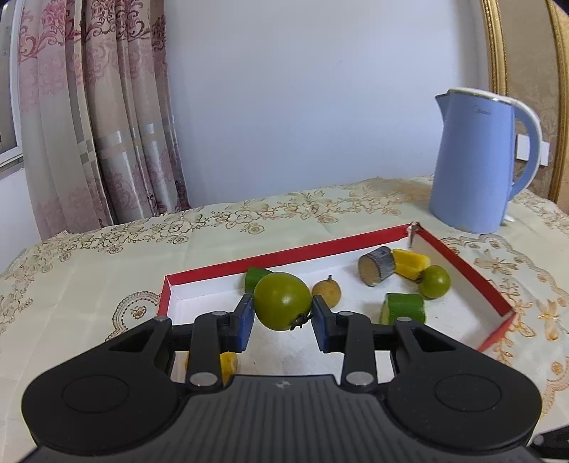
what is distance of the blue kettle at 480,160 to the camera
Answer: roughly 31.8 cm
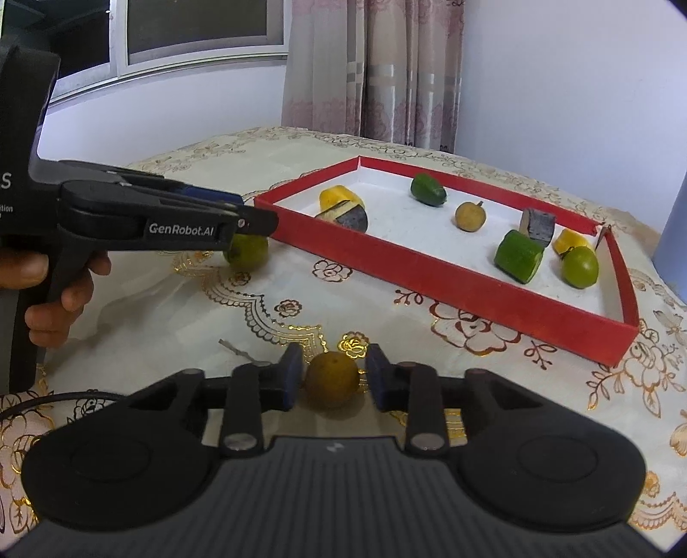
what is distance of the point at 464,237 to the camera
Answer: roughly 28.4 cm
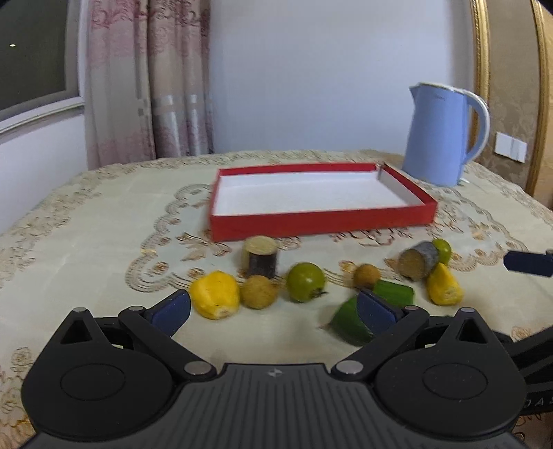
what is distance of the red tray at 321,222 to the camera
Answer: roughly 30.6 cm
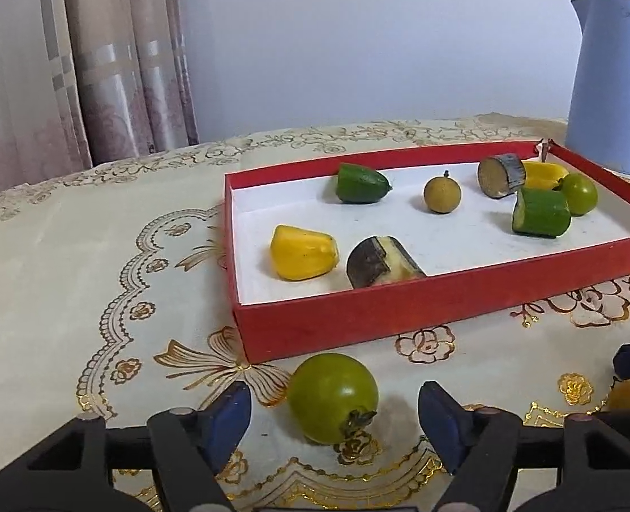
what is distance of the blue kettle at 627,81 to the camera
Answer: roughly 37.0 cm
